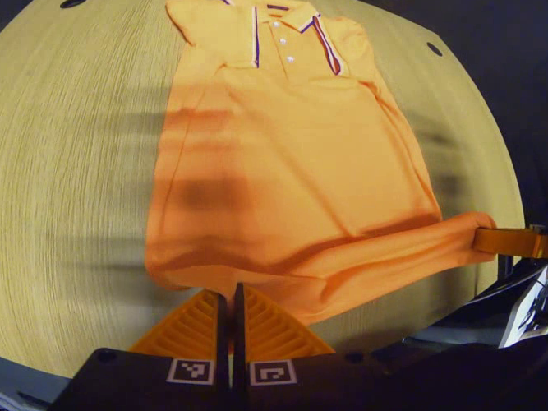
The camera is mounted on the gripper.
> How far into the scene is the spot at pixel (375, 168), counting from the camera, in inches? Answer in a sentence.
The distance from the camera to the spot at pixel (375, 168) is 12.9 in.
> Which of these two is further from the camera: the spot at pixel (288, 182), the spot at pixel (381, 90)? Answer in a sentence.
Of the two, the spot at pixel (288, 182) and the spot at pixel (381, 90), the farther is the spot at pixel (381, 90).
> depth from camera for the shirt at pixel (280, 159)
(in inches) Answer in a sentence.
The shirt at pixel (280, 159) sits 11.2 in from the camera.
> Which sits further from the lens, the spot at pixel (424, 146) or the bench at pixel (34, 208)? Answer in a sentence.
Given the bench at pixel (34, 208) and the spot at pixel (424, 146), the farther one from the lens is the spot at pixel (424, 146).
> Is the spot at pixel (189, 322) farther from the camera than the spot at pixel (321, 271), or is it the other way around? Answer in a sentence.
For the spot at pixel (189, 322) versus the spot at pixel (321, 271), the deeper object is the spot at pixel (321, 271).
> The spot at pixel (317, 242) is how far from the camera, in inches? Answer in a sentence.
From the lens, the spot at pixel (317, 242) is about 10.7 in away.
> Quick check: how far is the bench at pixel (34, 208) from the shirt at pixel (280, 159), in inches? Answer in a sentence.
The vector from the bench at pixel (34, 208) to the shirt at pixel (280, 159) has a length of 11.4 in.
